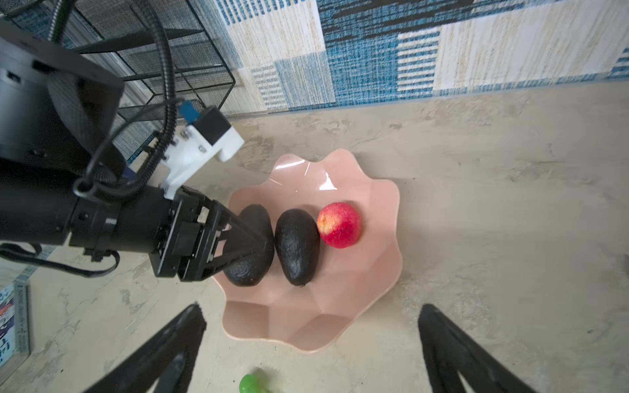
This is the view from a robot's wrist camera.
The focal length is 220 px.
In the depth comparison of point (206,337) and point (511,325), the closer one is point (511,325).
The distance from the camera to point (222,127) is 22.4 centimeters.
The image puts point (218,299) at a depth of 32.7 centimeters.
The direct distance between point (411,354) and point (222,127) works out to 29.2 centimeters.
The range from the camera to point (361,186) is 31.9 centimeters.
